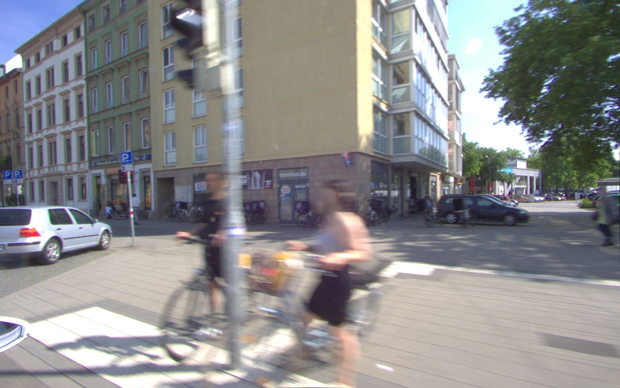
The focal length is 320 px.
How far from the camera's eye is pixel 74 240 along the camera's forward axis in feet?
29.0

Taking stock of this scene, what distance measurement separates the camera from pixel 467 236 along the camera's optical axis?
35.3 feet

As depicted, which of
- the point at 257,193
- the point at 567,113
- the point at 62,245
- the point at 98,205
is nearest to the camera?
the point at 62,245

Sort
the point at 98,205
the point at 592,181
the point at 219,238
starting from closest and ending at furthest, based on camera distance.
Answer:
the point at 219,238, the point at 98,205, the point at 592,181

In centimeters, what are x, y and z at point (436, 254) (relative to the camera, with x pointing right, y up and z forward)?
(318, -132, 801)

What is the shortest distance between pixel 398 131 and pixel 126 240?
14.4 m

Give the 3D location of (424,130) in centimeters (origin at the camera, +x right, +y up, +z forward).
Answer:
(701, 409, 1949)

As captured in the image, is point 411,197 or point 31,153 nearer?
point 411,197

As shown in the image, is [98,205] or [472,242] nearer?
[472,242]

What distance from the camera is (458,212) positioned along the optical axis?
44.1 ft

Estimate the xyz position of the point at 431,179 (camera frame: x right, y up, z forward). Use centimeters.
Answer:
(1050, 171, 2757)

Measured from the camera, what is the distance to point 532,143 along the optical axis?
2610 cm

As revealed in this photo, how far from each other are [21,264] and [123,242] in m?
3.99

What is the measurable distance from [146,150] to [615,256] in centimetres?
2482

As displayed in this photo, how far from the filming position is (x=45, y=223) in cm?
785

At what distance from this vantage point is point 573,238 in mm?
9894

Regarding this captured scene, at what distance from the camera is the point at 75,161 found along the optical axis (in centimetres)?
2850

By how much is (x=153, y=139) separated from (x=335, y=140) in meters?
14.4

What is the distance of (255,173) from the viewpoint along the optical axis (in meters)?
17.2

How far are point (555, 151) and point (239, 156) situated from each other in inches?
922

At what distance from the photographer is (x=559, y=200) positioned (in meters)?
73.0

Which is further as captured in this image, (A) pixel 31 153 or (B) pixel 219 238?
(A) pixel 31 153

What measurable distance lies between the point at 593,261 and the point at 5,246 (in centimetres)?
1309
